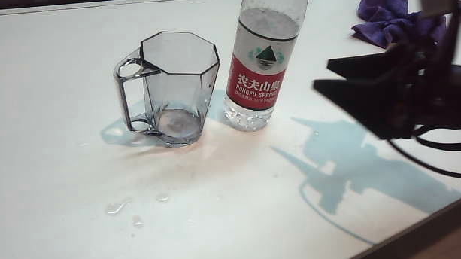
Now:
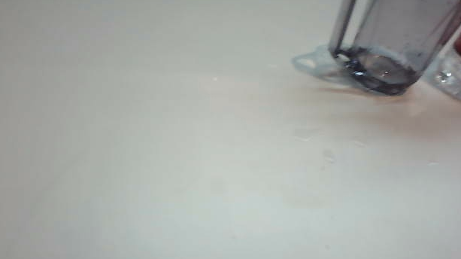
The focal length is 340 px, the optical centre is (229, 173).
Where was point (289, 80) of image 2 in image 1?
[98, 156]
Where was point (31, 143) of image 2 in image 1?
out of view
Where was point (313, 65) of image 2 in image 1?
[120, 132]
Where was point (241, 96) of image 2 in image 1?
[54, 188]
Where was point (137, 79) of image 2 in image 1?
out of view
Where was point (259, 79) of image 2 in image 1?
[69, 164]
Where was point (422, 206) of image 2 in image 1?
[214, 240]
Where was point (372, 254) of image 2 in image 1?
out of view
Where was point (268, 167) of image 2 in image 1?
[85, 252]
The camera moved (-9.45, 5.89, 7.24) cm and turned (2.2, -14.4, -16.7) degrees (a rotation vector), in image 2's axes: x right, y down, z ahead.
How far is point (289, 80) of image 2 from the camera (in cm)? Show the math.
In image 1: (98, 156)
Lens distortion: small
Corrected for the turn = (98, 156) rotated by (-2.2, 14.4, 16.7) degrees = (196, 147)
Disparity in x = 196 − 289 = -93 px
Pixels from centre = 196 − 229 = -33 px
Depth = (focal length × move right − pixels from centre × move ahead) ÷ disparity = (340 × (-9.45) − (-33) × 7.24) ÷ (-93) = (-3213 − (-238.92)) ÷ (-93) = -2974.08 ÷ (-93) = 32.0 cm
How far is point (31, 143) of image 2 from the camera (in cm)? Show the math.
In image 1: out of view, so can't triangulate
Depth by eye ≈ 23.7 cm
